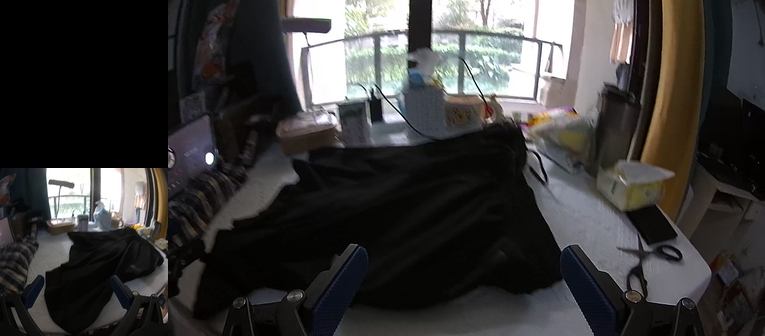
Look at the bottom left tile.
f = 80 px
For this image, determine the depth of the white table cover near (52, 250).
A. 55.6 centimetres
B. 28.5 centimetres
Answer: B
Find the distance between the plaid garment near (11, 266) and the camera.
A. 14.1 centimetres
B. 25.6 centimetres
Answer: A
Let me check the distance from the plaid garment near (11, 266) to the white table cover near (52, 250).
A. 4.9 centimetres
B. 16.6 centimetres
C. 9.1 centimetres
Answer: B
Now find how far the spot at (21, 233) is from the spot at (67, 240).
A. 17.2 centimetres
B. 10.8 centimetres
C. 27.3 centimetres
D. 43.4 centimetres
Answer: C
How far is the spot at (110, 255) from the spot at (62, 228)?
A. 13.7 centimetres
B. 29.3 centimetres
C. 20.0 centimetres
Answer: B
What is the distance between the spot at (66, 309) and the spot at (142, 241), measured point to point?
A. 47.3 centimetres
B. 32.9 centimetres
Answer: A
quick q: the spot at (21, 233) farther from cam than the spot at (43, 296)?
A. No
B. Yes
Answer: B
